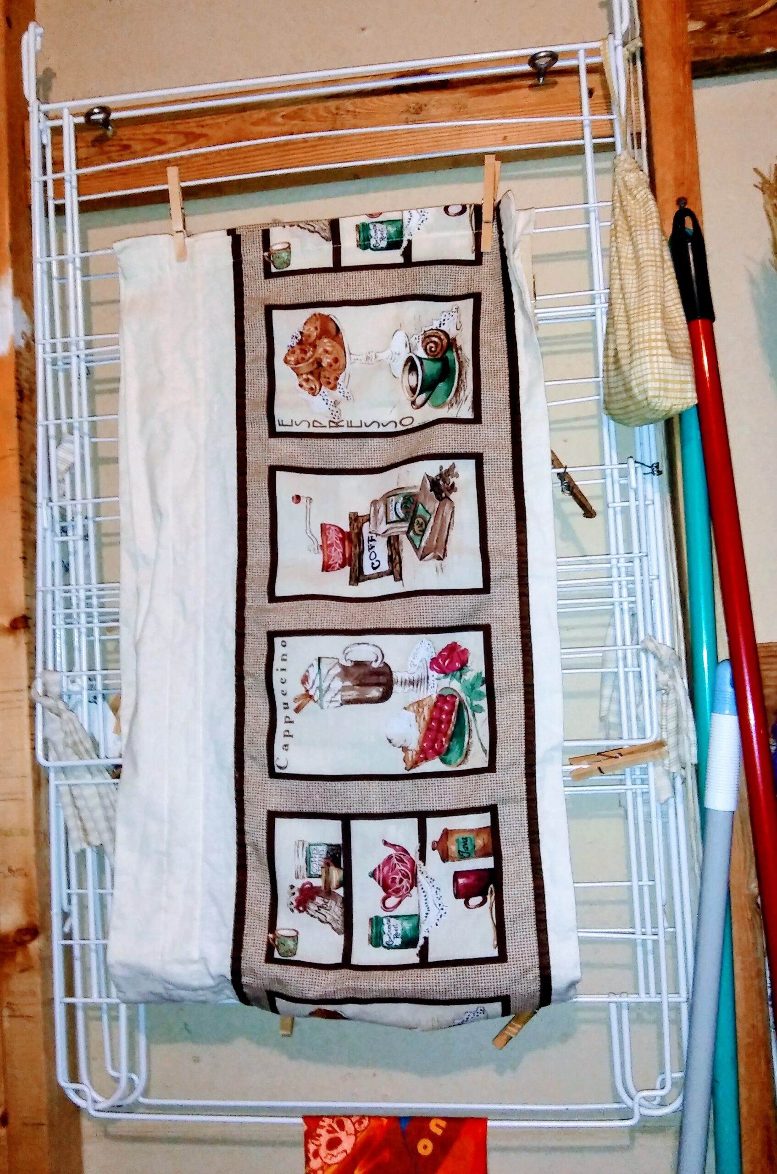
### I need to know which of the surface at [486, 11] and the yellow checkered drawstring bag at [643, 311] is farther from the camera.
the surface at [486, 11]

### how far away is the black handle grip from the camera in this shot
87 cm

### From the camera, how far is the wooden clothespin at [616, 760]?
89 cm

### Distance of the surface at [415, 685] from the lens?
89 cm

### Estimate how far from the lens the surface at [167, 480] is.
93 cm

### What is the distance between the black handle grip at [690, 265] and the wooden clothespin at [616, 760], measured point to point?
42 cm

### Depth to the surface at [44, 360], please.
99 cm

